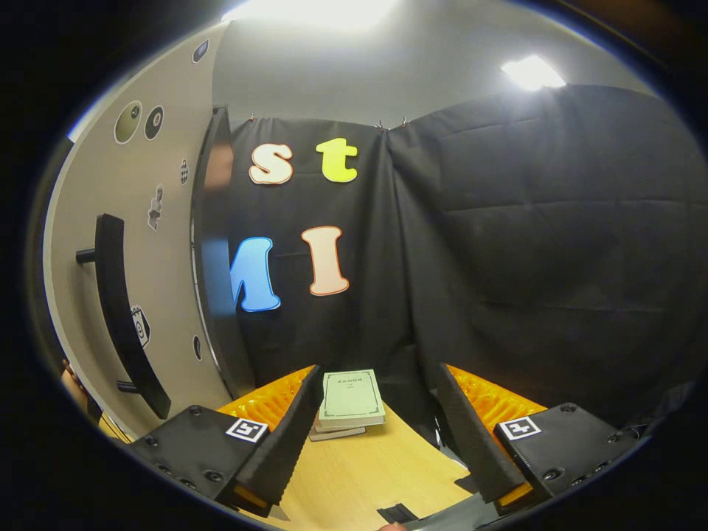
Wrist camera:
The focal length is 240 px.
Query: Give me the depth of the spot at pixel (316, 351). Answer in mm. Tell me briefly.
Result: Close to 839 millimeters.
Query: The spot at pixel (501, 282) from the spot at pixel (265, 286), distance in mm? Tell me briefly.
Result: Just about 803 millimeters.
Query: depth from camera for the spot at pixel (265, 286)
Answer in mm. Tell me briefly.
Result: Maybe 778 millimeters.
